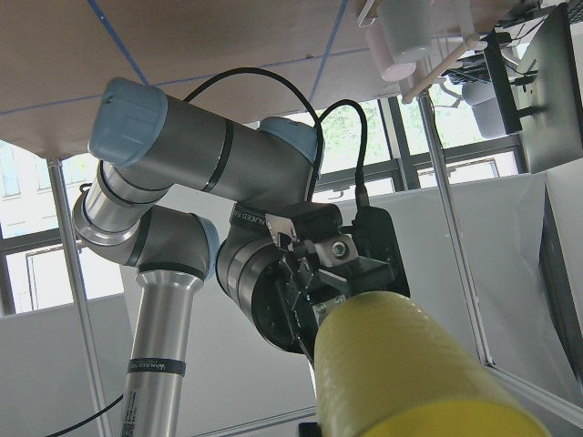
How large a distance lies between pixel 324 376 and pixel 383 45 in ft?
2.094

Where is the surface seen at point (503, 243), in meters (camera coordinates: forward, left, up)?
(2.714, -1.353, -0.145)

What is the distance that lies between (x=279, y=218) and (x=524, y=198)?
289.4 cm

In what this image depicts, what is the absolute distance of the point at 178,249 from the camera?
580 millimetres

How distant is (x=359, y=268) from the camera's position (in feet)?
0.664

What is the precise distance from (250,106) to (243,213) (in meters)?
0.790

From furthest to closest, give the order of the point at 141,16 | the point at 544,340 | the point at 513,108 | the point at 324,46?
the point at 544,340 → the point at 513,108 → the point at 324,46 → the point at 141,16

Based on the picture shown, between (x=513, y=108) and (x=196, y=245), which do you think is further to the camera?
(x=513, y=108)

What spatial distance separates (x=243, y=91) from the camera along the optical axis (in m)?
1.053

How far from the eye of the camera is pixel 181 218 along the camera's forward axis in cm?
59.9

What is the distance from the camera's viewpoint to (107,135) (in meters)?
0.360

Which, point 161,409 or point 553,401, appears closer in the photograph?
point 161,409

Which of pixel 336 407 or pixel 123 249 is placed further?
pixel 123 249

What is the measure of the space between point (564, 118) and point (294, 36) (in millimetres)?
610

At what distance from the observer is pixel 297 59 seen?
93.7cm

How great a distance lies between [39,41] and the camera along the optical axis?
66.2 centimetres

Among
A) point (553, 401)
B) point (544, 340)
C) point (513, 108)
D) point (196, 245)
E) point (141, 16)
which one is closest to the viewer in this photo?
point (196, 245)

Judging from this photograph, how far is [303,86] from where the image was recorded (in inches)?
43.85

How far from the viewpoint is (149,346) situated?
542 mm

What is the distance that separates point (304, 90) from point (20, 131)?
0.709 metres

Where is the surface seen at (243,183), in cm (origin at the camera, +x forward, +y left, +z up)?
(42.0, 4.8, 3.7)

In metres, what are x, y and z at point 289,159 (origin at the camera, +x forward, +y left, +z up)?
(0.437, 0.003, 0.063)

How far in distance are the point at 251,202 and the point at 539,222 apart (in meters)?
2.838
